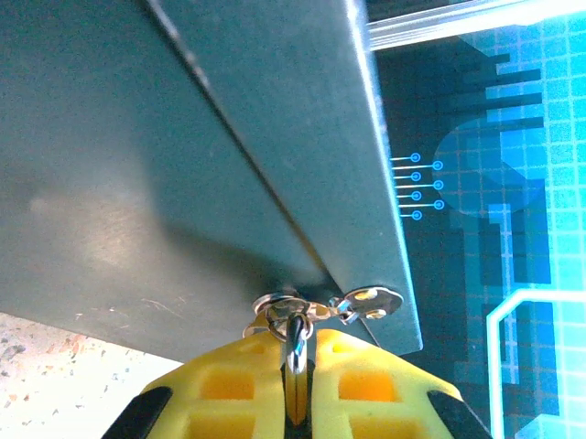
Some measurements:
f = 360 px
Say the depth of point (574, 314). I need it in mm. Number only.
556

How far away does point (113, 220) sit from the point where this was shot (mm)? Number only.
61

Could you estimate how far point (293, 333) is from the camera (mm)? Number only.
73

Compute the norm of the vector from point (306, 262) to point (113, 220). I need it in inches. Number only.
1.4

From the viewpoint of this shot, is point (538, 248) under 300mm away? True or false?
False

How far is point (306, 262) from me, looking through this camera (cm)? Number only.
7.2

